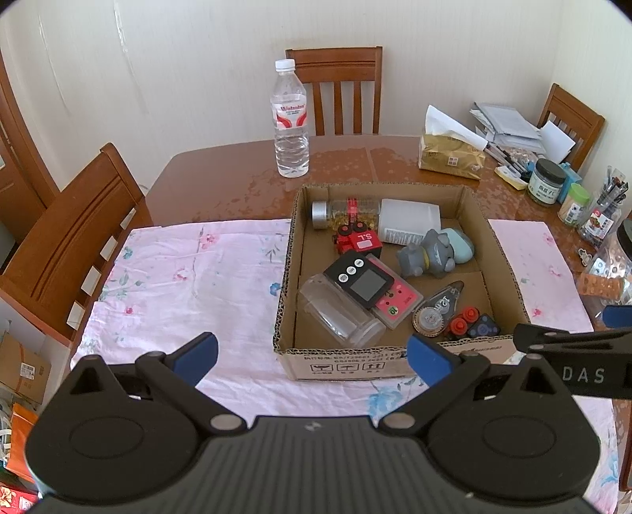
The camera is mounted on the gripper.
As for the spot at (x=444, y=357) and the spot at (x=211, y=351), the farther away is the spot at (x=211, y=351).
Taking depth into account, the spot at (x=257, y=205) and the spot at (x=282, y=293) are 259 mm apart.
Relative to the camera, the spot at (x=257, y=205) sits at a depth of 492 mm.
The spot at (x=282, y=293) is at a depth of 278 mm.
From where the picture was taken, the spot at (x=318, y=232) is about 415 mm away.
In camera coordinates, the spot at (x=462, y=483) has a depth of 38 mm.
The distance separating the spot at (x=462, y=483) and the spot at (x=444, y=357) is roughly 67 mm.
